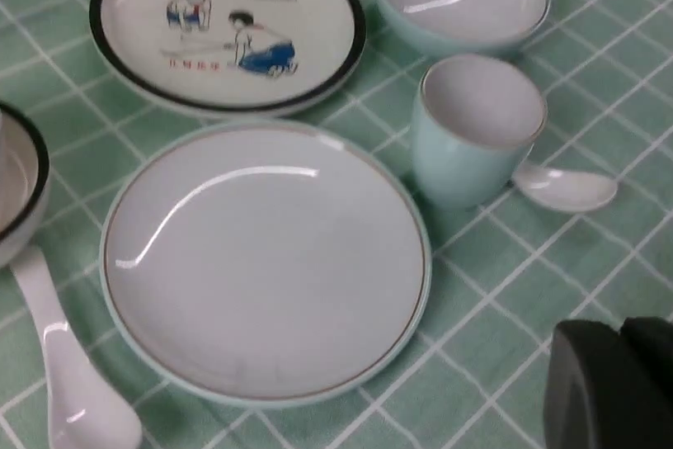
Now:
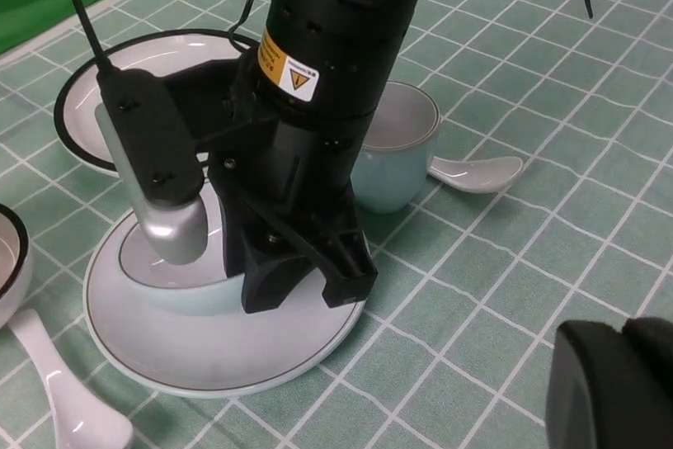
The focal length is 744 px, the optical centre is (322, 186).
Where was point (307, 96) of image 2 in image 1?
moved
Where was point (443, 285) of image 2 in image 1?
[504, 313]
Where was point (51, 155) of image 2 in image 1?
[78, 55]
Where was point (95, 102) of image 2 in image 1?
[139, 1]
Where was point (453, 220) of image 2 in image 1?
[523, 236]
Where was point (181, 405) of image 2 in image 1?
[195, 403]
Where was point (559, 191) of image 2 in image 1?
[643, 226]
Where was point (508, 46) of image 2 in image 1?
[607, 37]
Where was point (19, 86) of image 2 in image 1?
out of view
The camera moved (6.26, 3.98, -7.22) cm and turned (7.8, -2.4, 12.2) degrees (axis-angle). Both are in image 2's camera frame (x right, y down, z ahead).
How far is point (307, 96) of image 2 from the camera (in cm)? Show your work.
In image 1: it moved, so can't triangulate
Depth ≈ 31.5 cm
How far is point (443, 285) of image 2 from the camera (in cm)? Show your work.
In image 1: (504, 313)
Lens distortion: small
With the camera's turn undone = (504, 313) rotated by (-7.8, 2.4, -12.2) degrees = (578, 375)
Disparity in x = 578 - 443 = 135 px
Pixels from centre = 578 - 322 = 256 px
Depth = (focal length · move right - pixels from centre · move ahead) / disparity = (744 · 6.26 - 256 · (-7.22)) / 135 = (4657.44 - (-1848.32)) / 135 = 6505.76 / 135 = 48.2 cm
